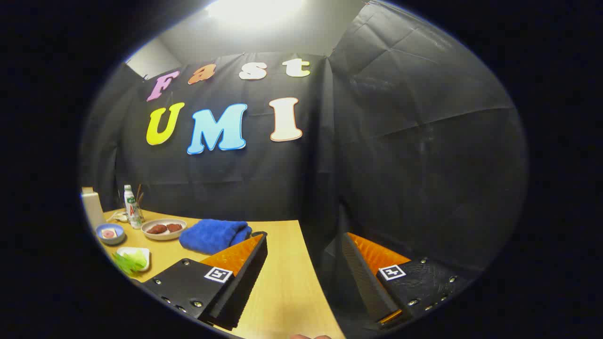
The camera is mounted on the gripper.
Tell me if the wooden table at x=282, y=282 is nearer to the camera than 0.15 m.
no
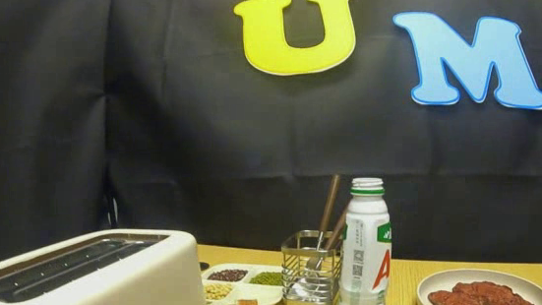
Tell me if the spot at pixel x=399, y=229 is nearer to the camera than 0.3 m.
no
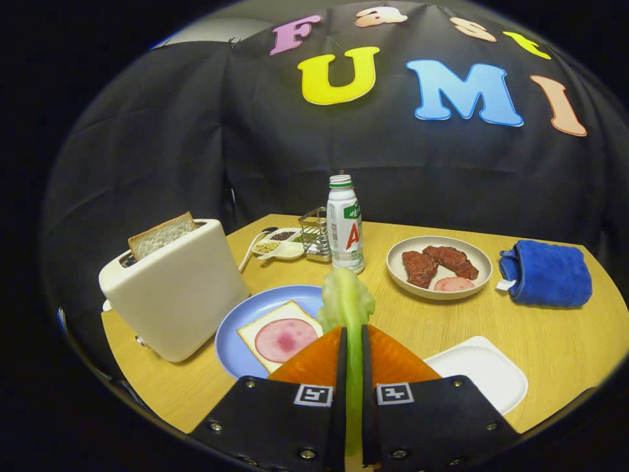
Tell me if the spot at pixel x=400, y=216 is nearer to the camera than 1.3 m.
yes
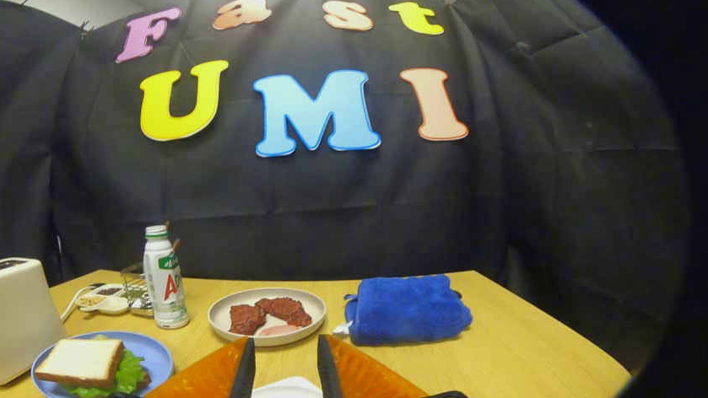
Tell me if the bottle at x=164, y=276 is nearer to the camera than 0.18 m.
no
